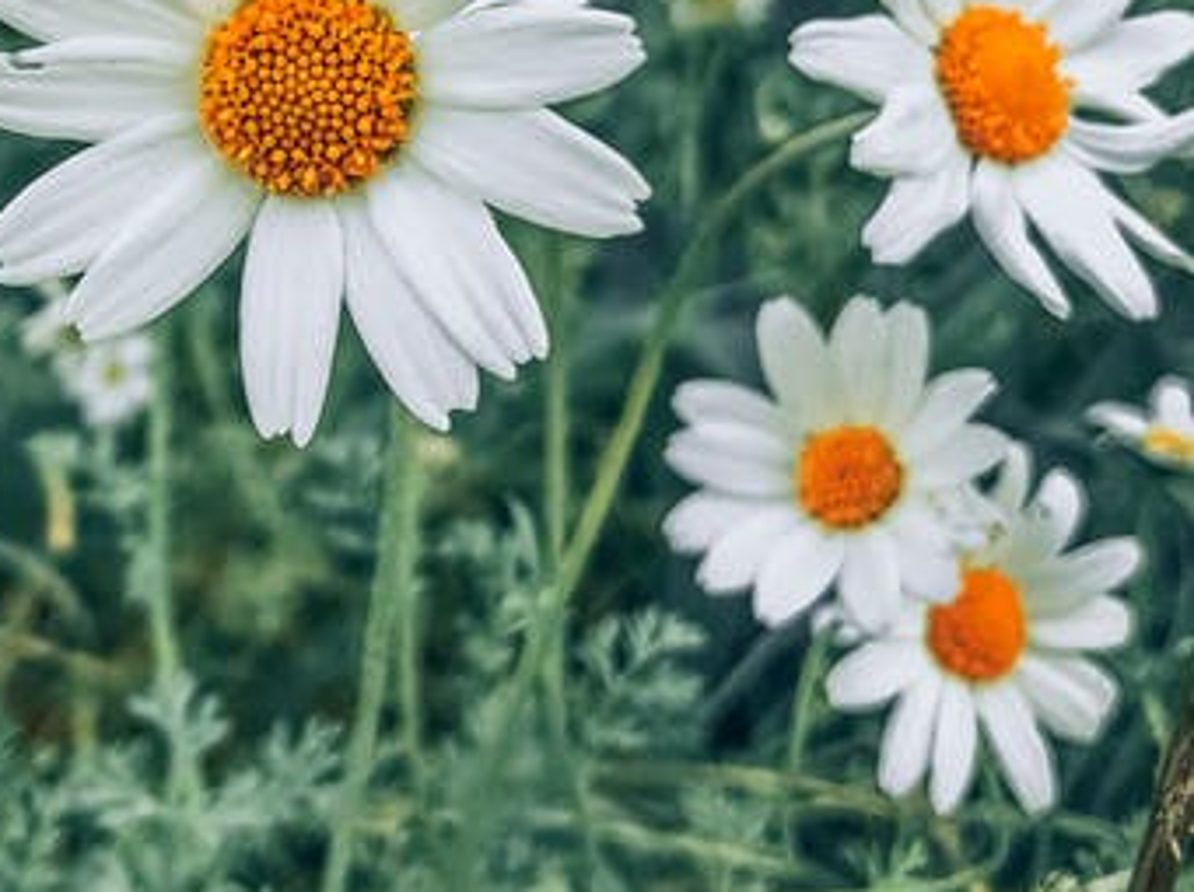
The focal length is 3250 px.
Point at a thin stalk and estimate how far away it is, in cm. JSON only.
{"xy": [614, 477], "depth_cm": 22.3}
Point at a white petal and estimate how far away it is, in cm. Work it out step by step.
Location: (288, 313)
Edge pixels: (281, 432), (299, 201)
Span in pixels = √((299 - 281)² + (432 - 201)²) = 232 px
True span ≈ 1.4 cm
Depth = focal length × true span / span in pixels = 3250 × 1.4 / 232 = 19.6 cm
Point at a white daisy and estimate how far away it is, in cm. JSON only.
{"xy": [302, 89], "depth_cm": 19.5}
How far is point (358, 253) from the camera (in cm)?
19.5
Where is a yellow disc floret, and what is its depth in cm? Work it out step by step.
Location: (306, 89)
Edge pixels: (201, 92), (414, 82)
Span in pixels = √((414 - 201)² + (92 - 82)²) = 213 px
True span ≈ 1.3 cm
Depth = focal length × true span / span in pixels = 3250 × 1.3 / 213 = 19.8 cm
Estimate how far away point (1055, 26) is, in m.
0.217
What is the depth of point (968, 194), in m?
0.204
